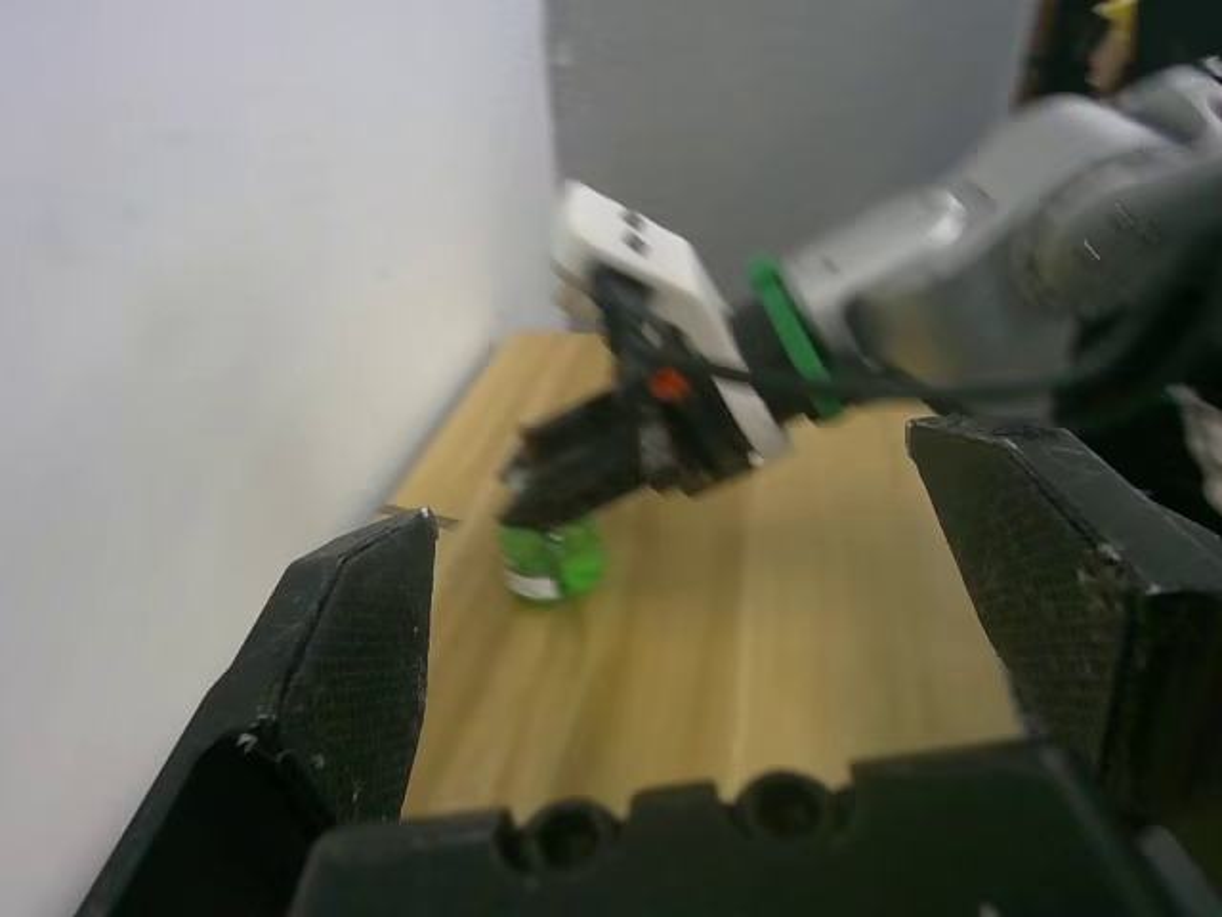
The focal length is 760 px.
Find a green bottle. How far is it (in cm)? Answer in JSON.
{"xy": [554, 560], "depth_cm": 31.1}
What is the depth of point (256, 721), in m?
0.06
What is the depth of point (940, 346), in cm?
24.8
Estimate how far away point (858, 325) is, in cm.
25.7
